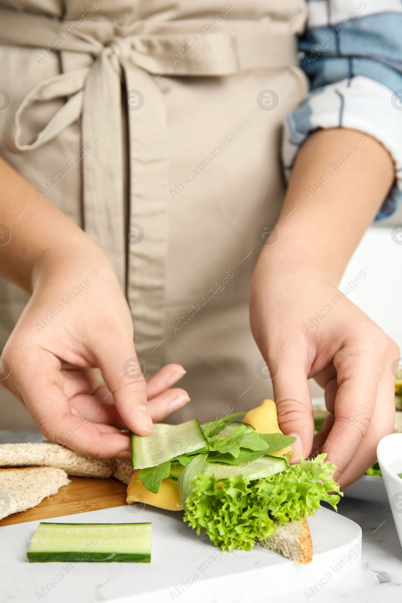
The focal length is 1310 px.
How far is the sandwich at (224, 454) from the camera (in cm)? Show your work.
Opposite edges: (127, 493), (341, 493)
Actual span ≈ 15.7 cm
Apparent span = 341 - 127 = 214 px
Distance = focal length * actual span / apparent span = 1310 * 15.7 / 214 = 96.1 cm
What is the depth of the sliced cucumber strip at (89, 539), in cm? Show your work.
Opposite edges: (31, 542), (151, 542)
Actual span ≈ 8.6 cm
Apparent span = 151 - 31 = 120 px
Distance = focal length * actual span / apparent span = 1310 * 8.6 / 120 = 93.9 cm
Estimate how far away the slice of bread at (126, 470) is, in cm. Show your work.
Opposite edges: (126, 459), (126, 484)
Actual span ≈ 2.0 cm
Apparent span = 484 - 459 = 25 px
Distance = focal length * actual span / apparent span = 1310 * 2.0 / 25 = 104.8 cm
